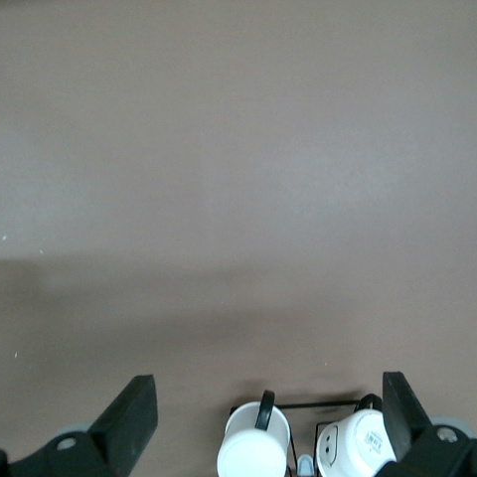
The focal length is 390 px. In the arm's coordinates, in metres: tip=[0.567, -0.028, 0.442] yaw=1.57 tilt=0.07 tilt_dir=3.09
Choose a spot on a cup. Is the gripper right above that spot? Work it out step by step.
Cup: pixel (254, 447)
Where the gripper would land: (285, 264)
Offset right in the image ≈ -0.039 m
Offset up in the image ≈ -0.209 m
Image right, in the arm's axes = (cos(yaw), sin(yaw)) = (cos(1.57), sin(1.57)) = (0.001, 1.000)
Image up, in the arm's axes = (-sin(yaw), cos(yaw)) = (-1.000, 0.001)
Move = offset right × image right + offset up × image up = -0.039 × (0.001, 1.000) + (-0.209) × (-1.000, 0.001) = (0.209, -0.039) m
Target = tip + move = (0.567, -0.028) + (0.209, -0.039) = (0.776, -0.067) m
Length of the move = √(0.209² + (-0.039)²) = 0.213 m
Lined up (within 0.02 m)? 0.213 ≥ 0.02, so no
